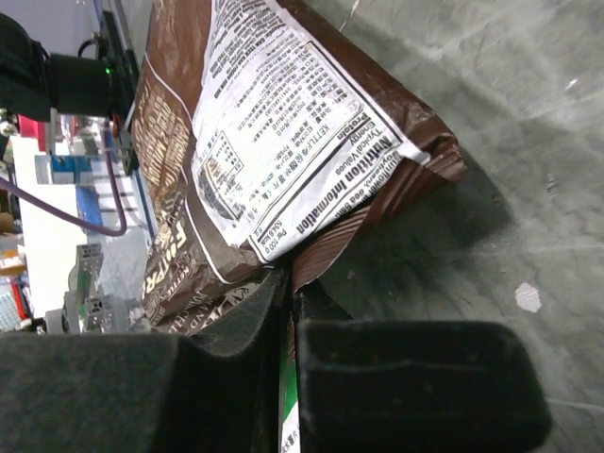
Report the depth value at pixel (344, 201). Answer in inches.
4.2 in.

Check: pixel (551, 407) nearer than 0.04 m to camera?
No.

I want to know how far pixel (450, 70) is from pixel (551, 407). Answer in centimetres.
9.8 cm.

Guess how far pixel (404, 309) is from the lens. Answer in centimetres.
13.3 cm.

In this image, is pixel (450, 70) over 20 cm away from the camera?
No.

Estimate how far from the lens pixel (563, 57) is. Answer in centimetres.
8.8 cm.

